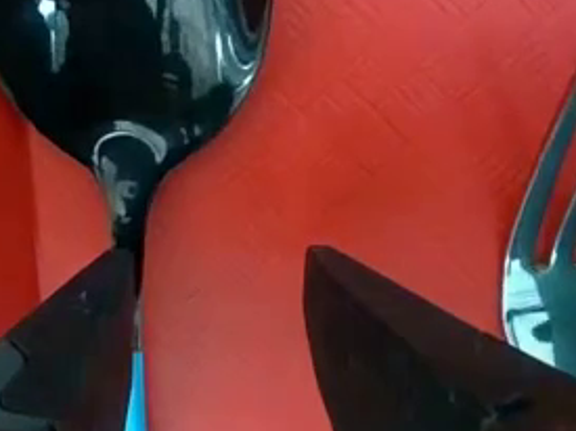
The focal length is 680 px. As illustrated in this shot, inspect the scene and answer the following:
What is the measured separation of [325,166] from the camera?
0.113 meters

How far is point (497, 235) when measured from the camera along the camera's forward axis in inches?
4.85

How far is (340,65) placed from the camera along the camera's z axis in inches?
4.22

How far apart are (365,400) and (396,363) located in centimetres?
1.1

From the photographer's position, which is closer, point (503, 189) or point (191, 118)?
point (191, 118)

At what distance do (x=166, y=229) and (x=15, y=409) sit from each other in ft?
0.189

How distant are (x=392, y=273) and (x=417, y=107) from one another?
2.9 cm

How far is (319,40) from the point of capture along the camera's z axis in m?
0.105

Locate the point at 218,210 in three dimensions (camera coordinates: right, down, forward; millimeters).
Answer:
(-12, -1, 113)

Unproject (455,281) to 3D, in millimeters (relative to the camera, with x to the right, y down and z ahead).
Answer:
(28, 11, 125)

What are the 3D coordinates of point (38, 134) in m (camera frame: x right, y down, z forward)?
(-0.040, -0.013, 0.104)

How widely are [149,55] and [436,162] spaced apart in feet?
0.164

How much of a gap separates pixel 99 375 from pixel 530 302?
0.081 meters

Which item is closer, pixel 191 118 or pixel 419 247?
pixel 191 118

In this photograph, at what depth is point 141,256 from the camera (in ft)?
0.357

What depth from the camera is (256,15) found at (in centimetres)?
9.5

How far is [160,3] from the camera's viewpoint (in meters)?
0.092

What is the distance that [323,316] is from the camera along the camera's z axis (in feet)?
0.321

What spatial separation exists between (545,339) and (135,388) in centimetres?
7.2

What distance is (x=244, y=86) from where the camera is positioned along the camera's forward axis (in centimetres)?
9.9
